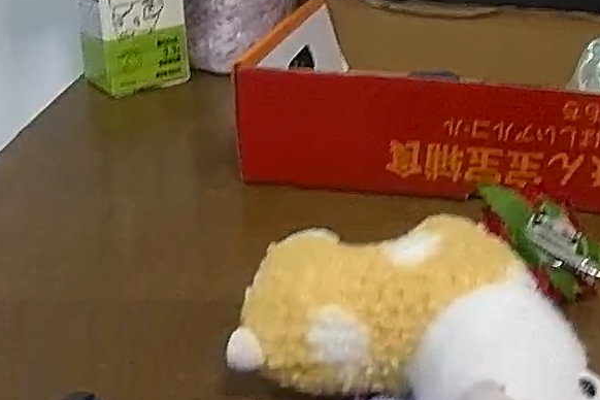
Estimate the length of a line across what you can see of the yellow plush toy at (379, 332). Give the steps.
True size ≈ 5.2 cm
Endpoints: (370, 244), (386, 391)
Size in the image = √((386 − 370)² + (391 − 244)²) = 148 px
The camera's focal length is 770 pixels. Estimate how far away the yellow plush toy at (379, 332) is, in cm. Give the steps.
Distance from the camera = focal length × true size / size in the image = 770 × 5.2 / 148 = 27.1 cm
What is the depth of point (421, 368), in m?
0.242
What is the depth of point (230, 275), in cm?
36.1
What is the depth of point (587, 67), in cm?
53.3
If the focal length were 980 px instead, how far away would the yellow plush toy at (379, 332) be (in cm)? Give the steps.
Distance from the camera = focal length × true size / size in the image = 980 × 5.2 / 148 = 34.4 cm
